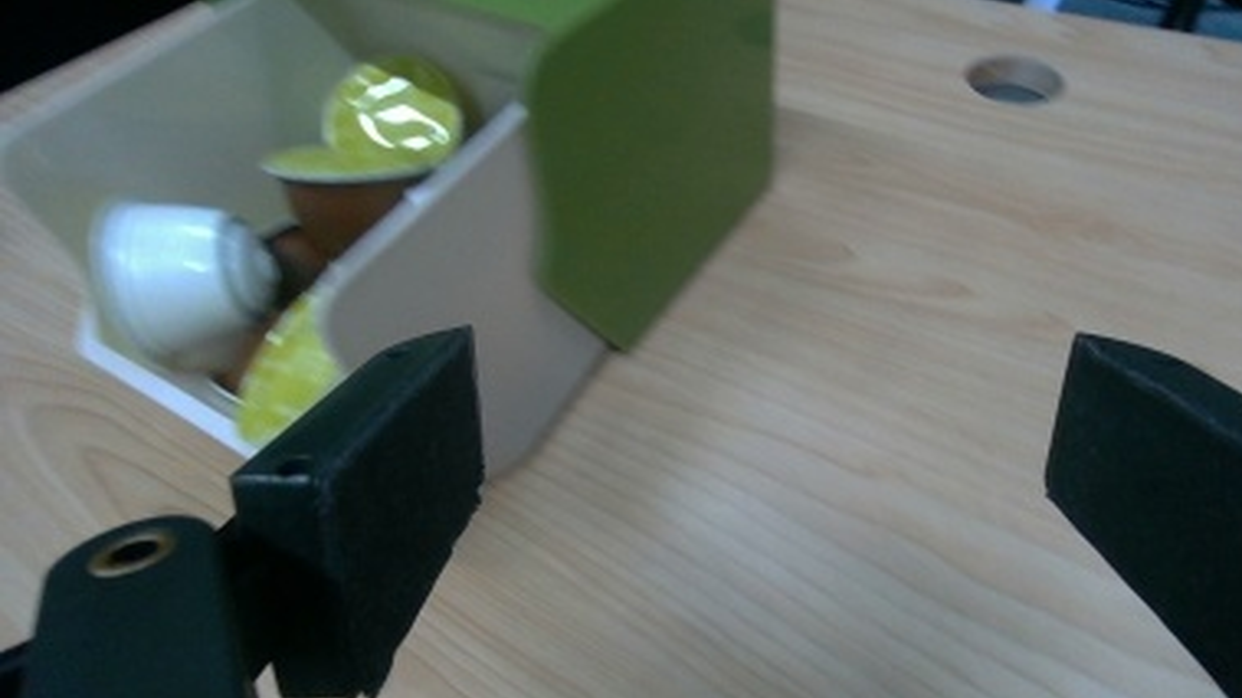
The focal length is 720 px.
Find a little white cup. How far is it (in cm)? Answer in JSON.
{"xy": [185, 276], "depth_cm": 20.5}
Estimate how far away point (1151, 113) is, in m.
0.350
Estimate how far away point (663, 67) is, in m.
0.224
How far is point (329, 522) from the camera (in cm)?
6.1
